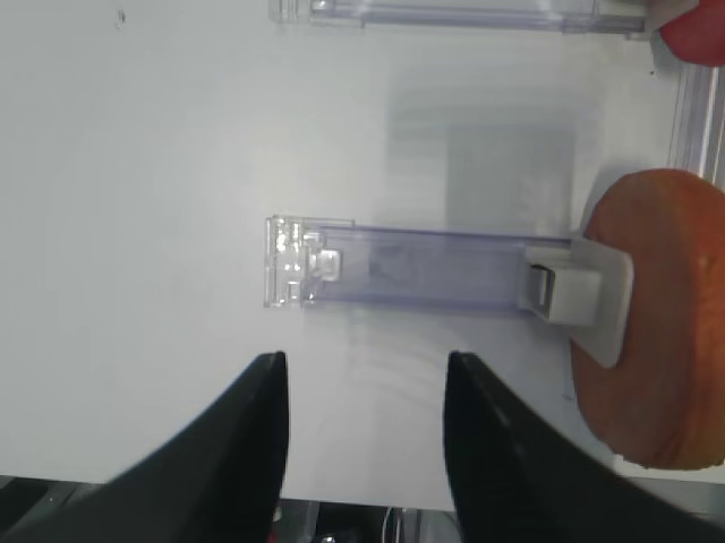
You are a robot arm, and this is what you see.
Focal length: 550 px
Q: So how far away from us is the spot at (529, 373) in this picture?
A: ~24.2 centimeters
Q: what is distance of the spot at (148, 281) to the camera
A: ~24.1 centimeters
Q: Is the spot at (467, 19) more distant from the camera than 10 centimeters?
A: Yes
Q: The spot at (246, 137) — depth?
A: ~23.0 centimeters
